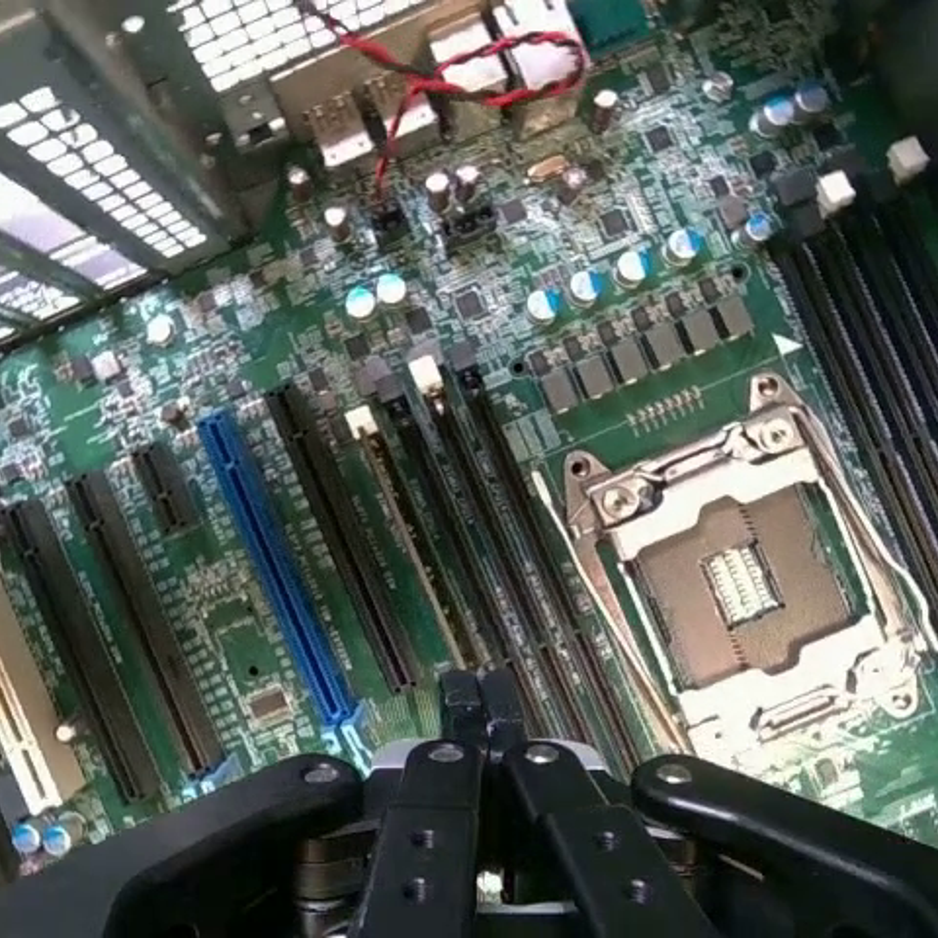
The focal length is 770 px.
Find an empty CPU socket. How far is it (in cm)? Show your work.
Pixel: (733, 587)
Endpoints: (682, 441), (808, 725)
Span in the image = √((808 − 682)² + (725 − 441)²) = 311 px
Physical span ≈ 8.5 cm
Distance = focal length × physical span ÷ span in the image = 770 × 8.5 ÷ 311 = 21.0 cm
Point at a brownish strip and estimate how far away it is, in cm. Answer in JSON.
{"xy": [425, 557], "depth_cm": 21.3}
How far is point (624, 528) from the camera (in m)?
0.21
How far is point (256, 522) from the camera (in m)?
0.21
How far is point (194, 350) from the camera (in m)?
0.22
